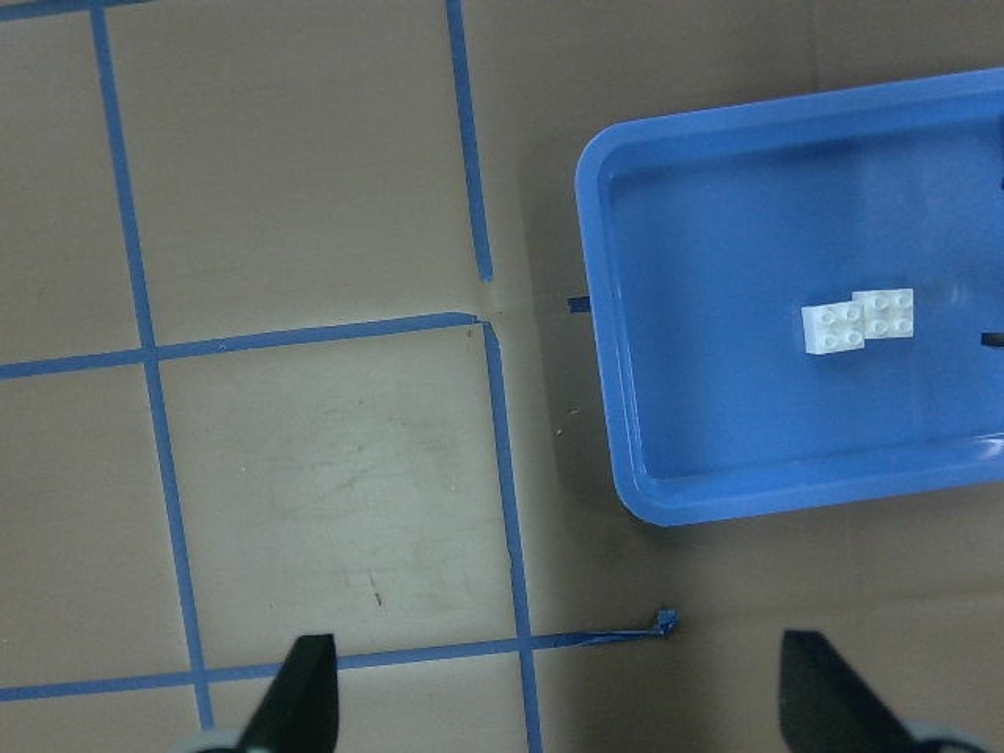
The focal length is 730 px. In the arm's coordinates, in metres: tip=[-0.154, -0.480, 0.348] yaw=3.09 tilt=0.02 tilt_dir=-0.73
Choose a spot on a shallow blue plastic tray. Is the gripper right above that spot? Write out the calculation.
Shallow blue plastic tray: pixel (730, 218)
Going straight down, the gripper lands at: (532, 413)
Gap right in the picture ≈ 0.136 m
Gap up in the picture ≈ 0.134 m
Picture right, in the arm's axes = (cos(yaw), sin(yaw)) = (cos(3.09), sin(3.09)) = (-0.999, 0.052)
Picture up, in the arm's axes = (-sin(yaw), cos(yaw)) = (-0.052, -0.999)
Move = gap right × picture right + gap up × picture up = 0.136 × (-0.999, 0.052) + 0.134 × (-0.052, -0.999) = (-0.143, -0.127) m
Target = tip + move = (-0.154, -0.480) + (-0.143, -0.127) = (-0.297, -0.607) m
Distance to move = √((-0.143)² + (-0.127)²) = 0.191 m
Lined up (within 0.02 m)? 0.191 ≥ 0.02, so no
